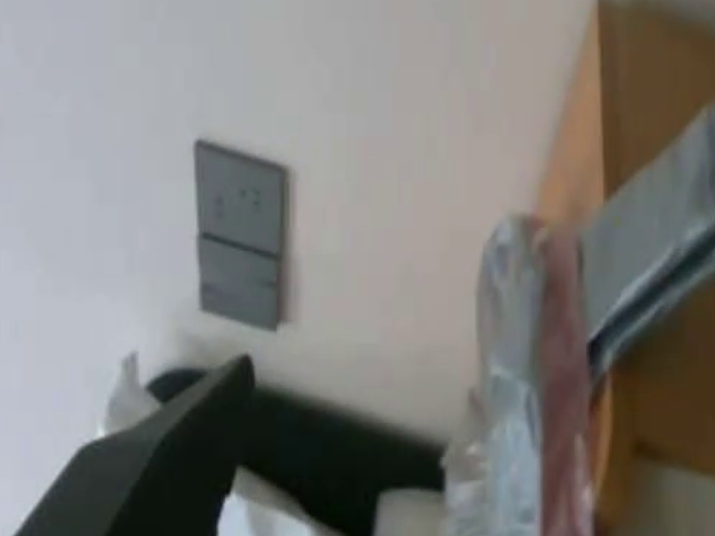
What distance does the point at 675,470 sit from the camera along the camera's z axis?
0.322m

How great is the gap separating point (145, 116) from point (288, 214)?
15.3 cm

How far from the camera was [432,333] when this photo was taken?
2.601 feet

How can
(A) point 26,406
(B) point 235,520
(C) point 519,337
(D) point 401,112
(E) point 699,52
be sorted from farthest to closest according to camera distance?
(A) point 26,406 → (B) point 235,520 → (D) point 401,112 → (E) point 699,52 → (C) point 519,337

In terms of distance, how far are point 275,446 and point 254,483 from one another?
0.046 m

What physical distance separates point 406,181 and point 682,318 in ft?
1.181

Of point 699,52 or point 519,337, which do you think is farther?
point 699,52

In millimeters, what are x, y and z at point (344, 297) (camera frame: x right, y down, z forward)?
(-10, 25, 794)

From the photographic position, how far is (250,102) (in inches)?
27.35

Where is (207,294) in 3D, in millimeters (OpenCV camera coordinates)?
(-164, 23, 830)

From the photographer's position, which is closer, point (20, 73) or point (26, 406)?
point (20, 73)

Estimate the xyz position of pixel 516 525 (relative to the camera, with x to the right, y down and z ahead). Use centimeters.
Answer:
(8.4, 10.1, 35.4)

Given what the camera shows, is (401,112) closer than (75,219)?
Yes

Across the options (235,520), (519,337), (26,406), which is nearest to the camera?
(519,337)

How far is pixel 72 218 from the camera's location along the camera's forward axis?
2.697 ft

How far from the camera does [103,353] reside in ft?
3.035

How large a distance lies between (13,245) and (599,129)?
676mm

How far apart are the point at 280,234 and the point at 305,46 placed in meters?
0.173

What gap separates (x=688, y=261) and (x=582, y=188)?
7.21 inches

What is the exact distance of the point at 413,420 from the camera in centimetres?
87.4

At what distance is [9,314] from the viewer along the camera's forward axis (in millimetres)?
924

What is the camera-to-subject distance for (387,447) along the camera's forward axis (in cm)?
89.7

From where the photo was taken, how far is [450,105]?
0.643 meters
